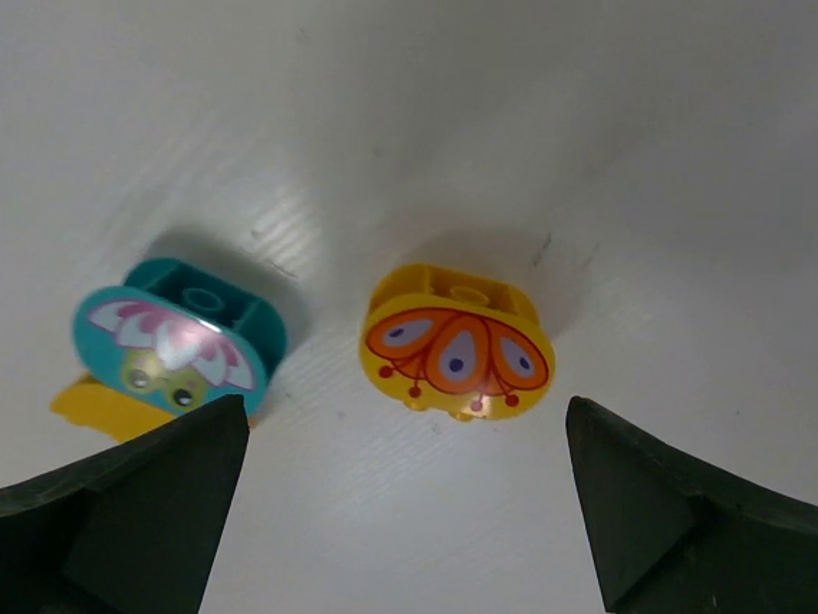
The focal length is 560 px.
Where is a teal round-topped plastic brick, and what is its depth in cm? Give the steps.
Location: (177, 339)
Edge pixels: (87, 298), (268, 378)
Apparent span = sqrt((268 - 87)^2 + (378 - 298)^2) = 198 px
Physical span ≈ 6.0 cm
Distance from the camera = focal length * physical span / apparent span = 560 * 6.0 / 198 = 17.0 cm
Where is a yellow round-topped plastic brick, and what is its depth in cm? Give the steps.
Location: (453, 341)
Edge pixels: (366, 323), (553, 369)
Apparent span = sqrt((553 - 366)^2 + (369 - 323)^2) = 193 px
Physical span ≈ 6.1 cm
Distance from the camera = focal length * physical span / apparent span = 560 * 6.1 / 193 = 17.7 cm
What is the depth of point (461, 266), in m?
0.197
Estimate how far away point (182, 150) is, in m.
0.182
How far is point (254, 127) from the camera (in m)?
0.178
